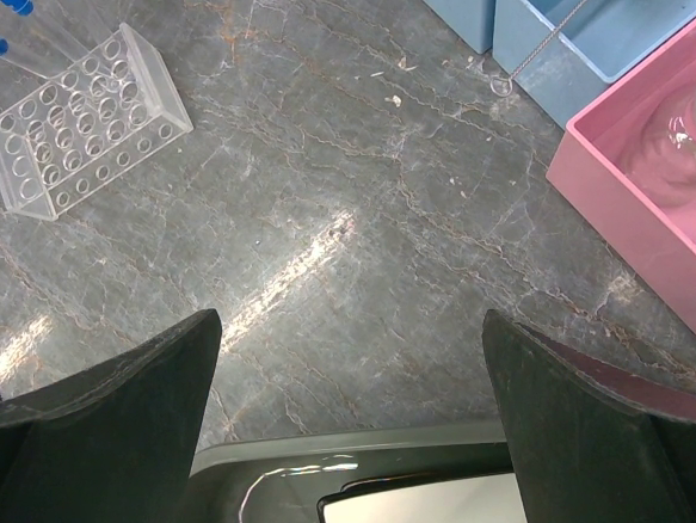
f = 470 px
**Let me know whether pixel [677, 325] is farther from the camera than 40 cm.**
No

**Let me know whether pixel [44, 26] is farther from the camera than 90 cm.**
No

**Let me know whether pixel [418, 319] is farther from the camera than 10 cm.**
Yes

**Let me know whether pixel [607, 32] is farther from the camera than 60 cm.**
No

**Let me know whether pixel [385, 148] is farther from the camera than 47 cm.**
No

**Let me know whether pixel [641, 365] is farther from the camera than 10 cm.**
Yes

